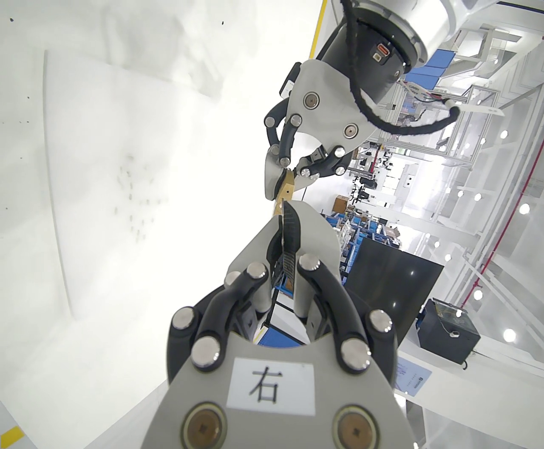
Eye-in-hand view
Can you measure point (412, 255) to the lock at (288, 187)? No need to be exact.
230 cm.
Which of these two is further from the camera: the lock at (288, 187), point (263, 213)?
Point (263, 213).
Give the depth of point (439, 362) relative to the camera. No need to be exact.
276 cm.
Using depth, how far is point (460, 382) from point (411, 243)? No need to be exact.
419 cm.
